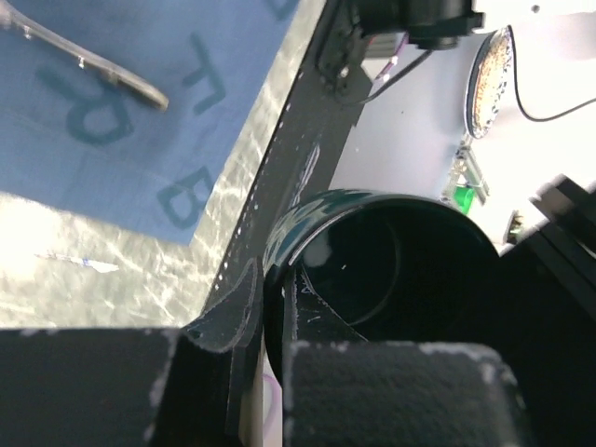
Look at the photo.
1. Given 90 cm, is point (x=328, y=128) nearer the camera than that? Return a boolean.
True
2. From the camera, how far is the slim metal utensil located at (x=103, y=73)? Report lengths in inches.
9.8 in
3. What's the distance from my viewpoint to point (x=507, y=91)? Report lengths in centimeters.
83.3 cm
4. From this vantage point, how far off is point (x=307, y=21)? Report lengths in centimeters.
38.0 cm
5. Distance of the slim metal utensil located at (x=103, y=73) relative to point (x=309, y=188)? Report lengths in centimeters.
25.4 cm
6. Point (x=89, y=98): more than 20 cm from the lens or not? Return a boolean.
True
